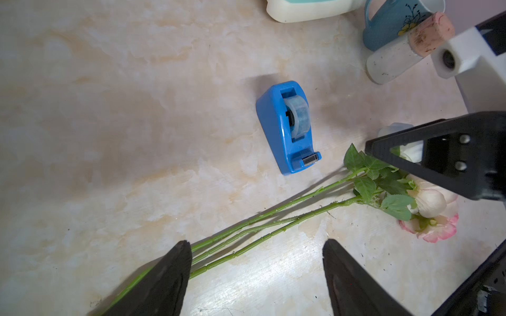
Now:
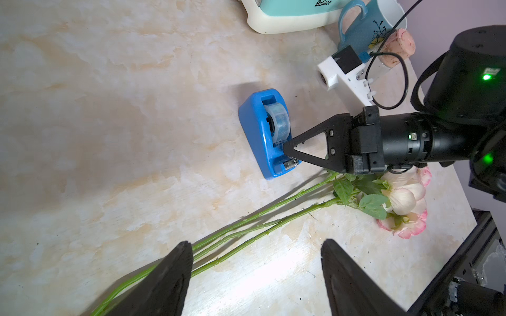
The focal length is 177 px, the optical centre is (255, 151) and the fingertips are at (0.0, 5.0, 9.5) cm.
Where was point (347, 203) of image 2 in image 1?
[369, 202]
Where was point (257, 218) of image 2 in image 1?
[274, 214]
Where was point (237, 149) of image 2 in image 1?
[255, 144]
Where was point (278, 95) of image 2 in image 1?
[299, 87]
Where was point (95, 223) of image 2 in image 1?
[119, 213]
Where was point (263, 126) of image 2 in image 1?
[282, 120]
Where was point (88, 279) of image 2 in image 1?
[113, 264]
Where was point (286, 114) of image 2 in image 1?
[307, 107]
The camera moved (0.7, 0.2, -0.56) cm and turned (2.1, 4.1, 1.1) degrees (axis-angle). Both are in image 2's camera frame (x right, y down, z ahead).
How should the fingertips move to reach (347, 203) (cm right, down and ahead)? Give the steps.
Same point in image 1: (369, 202)
Lens distortion: small
Without the rotation = (369, 202) rotated by (-2.1, -4.1, -1.1) degrees = (354, 205)
Shift in x = 354 − 347 = 7 px, too small to triangulate
Depth ≈ 28.8 cm
Right of the camera ≈ 15.0 cm
Down from the camera ≈ 7.9 cm
From the fingertips = (right, down, depth) − fingertips = (15.0, 7.9, 28.8) − (0.0, 5.0, 9.5) = (15.0, 2.9, 19.3) cm
Would the fingertips close on that exact spot? no
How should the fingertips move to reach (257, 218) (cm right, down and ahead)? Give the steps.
Same point in image 1: (274, 214)
Lens distortion: small
Without the rotation = (274, 214) rotated by (-2.1, -4.1, -1.1) degrees = (263, 221)
Shift in x = 263 − 257 = 6 px, too small to triangulate
Depth ≈ 25.5 cm
Right of the camera ≈ 0.4 cm
Down from the camera ≈ 9.0 cm
From the fingertips = (right, down, depth) − fingertips = (0.4, 9.0, 25.5) − (0.0, 5.0, 9.5) = (0.4, 4.0, 16.0) cm
Would the fingertips close on that exact spot? no
